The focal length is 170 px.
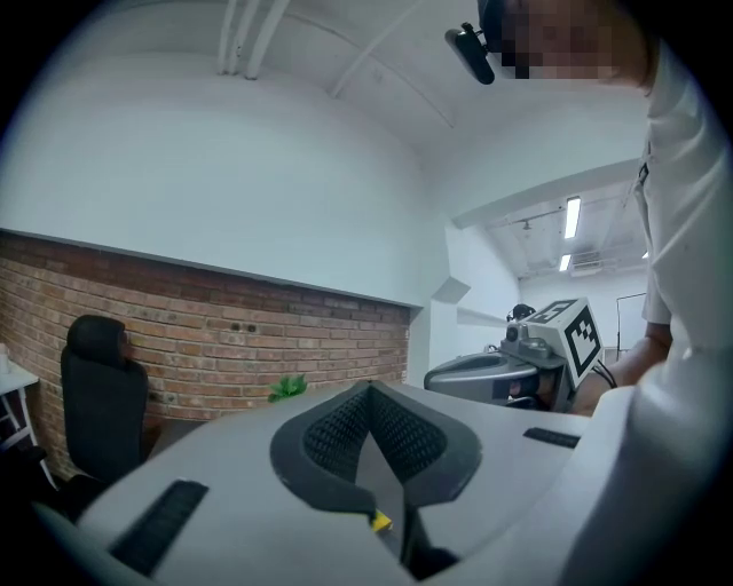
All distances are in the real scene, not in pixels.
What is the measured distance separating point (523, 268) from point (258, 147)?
6245mm

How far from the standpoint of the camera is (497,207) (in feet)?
3.466

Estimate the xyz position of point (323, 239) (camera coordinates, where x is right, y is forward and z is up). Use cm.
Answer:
(-21.1, 84.5, 27.2)

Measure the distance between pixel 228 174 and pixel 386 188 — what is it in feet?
3.411

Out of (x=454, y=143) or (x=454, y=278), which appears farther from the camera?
(x=454, y=143)

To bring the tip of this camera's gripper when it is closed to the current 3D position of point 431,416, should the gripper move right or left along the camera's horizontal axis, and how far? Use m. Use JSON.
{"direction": "right", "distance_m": 0.020}

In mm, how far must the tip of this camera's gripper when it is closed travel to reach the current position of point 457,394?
77

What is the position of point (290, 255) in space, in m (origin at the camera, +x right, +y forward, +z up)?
(-0.337, 0.737, 0.169)

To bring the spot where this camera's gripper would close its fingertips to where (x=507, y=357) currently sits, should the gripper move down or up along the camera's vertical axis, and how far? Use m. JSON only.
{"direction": "down", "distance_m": 0.019}

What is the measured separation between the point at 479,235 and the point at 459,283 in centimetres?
184.8

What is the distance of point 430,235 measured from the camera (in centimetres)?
129.4

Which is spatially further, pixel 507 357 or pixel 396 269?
pixel 396 269

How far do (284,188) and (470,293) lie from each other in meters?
2.041

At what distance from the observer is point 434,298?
4.115ft

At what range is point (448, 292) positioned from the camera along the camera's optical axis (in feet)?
4.167

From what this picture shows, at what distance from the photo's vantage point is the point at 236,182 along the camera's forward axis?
1.983 ft

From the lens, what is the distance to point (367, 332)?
110.0 cm

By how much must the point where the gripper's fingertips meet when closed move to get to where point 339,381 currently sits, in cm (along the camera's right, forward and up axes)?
(-15.6, 83.0, -46.6)

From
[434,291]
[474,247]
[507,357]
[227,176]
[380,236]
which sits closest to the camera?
[507,357]

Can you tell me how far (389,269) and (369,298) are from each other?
240 millimetres

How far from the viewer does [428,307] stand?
1234 mm

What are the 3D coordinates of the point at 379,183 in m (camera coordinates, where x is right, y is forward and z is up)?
(0.109, 1.162, 0.818)

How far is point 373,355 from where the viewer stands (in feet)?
3.643

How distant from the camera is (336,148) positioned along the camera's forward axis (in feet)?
3.166

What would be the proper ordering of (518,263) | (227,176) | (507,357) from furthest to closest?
(518,263) > (227,176) > (507,357)

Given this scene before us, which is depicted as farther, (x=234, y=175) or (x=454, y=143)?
(x=454, y=143)

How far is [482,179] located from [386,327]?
140.7 centimetres
